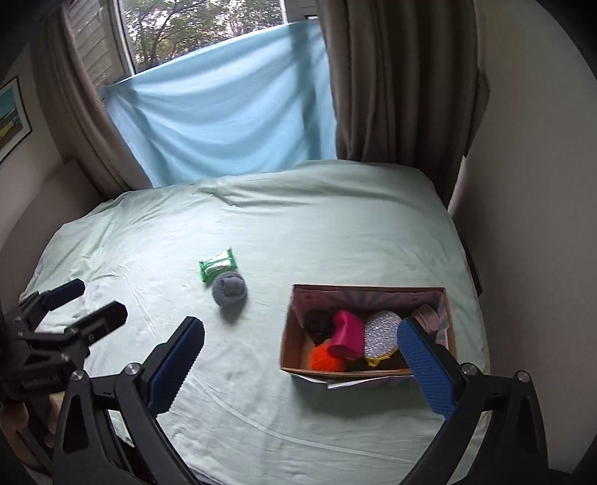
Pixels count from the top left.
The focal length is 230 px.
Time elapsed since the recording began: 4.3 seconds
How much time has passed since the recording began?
4.3 seconds
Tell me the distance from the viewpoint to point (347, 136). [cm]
approximately 74.5 centimetres
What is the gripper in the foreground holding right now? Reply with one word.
Nothing
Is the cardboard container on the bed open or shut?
It is open at the top.
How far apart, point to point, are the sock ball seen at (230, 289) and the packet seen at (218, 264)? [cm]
approximately 11.6 centimetres
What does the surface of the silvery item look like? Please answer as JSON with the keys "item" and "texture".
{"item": "silvery item", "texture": "sparkly and speckled"}
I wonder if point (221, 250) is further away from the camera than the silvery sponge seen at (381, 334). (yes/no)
yes
